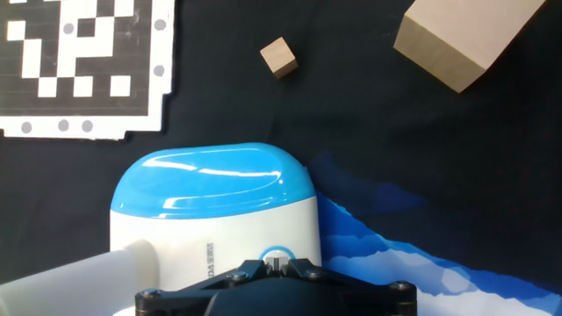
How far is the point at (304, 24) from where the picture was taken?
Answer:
31.3 cm
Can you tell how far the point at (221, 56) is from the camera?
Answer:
32.2 cm
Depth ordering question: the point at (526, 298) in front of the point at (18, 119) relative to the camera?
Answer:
yes
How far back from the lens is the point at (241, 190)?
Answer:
28.3 cm
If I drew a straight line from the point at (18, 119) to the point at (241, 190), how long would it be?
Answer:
21.6 cm
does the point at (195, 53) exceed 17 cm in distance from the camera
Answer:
yes
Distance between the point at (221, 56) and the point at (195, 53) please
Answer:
2.3 cm
